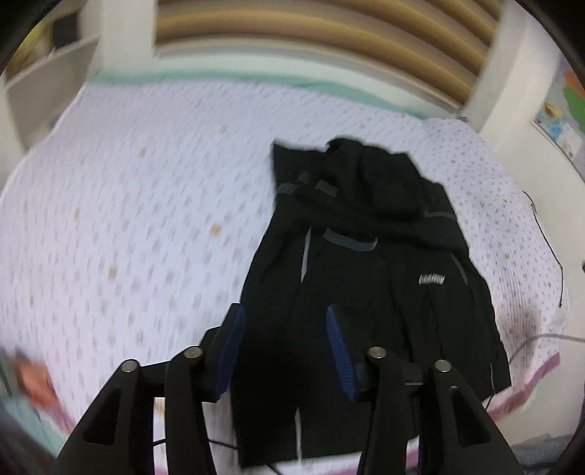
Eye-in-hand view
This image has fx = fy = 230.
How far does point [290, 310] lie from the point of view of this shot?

I'd estimate 28.2 cm.

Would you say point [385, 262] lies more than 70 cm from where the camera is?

no

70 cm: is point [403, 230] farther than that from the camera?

no

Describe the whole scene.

A dark jacket is spread out on a bed covered with pale, small-patterned bedding. Two black gripper fingers with visible screws reach in from the bottom of the view. A cable runs along the right side of the bed, beside a white wall.

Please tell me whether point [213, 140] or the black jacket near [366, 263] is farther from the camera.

Point [213, 140], I'd say.

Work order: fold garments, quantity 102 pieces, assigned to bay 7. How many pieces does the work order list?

102 pieces

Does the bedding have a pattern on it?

Yes, it has a small printed pattern.

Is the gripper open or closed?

The gripper is open, with its two dark fingers spread apart.

